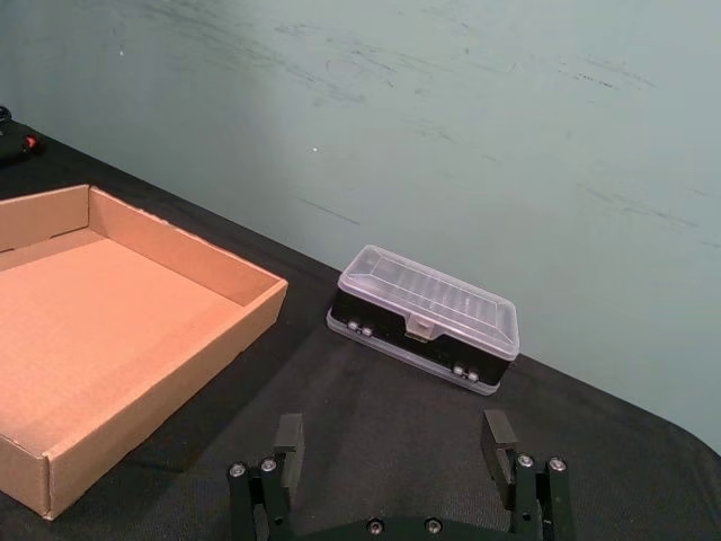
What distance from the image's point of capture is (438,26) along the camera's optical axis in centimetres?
60.1

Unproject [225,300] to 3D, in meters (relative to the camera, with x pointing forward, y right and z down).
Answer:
(0.364, -0.110, 0.024)

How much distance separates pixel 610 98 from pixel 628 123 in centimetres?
4.0

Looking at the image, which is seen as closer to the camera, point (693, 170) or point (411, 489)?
point (411, 489)

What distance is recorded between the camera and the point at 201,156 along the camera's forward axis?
0.81 meters

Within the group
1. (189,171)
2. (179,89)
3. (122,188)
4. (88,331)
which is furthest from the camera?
(189,171)

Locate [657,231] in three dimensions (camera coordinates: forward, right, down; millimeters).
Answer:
(596, 403, -54)

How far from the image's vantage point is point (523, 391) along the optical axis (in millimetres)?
389

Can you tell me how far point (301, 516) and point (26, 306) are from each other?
224mm

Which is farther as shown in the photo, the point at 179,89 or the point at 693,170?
the point at 179,89

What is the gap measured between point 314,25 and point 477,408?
58.9 cm

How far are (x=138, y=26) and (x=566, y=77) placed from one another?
2.295ft

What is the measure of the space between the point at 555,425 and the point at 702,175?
41.6 centimetres

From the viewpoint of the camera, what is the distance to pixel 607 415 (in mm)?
399

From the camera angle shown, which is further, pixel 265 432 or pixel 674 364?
pixel 674 364

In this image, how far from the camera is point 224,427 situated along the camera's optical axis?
0.26 meters

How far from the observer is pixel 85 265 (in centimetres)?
34.5

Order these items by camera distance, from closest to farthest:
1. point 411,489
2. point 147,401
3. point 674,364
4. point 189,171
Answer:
1. point 147,401
2. point 411,489
3. point 674,364
4. point 189,171

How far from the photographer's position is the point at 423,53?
62.0 centimetres

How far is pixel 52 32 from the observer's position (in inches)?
32.59

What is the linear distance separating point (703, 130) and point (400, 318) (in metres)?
0.48

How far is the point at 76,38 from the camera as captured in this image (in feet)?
2.67

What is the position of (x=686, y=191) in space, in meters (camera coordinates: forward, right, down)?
(0.568, 0.423, -0.104)
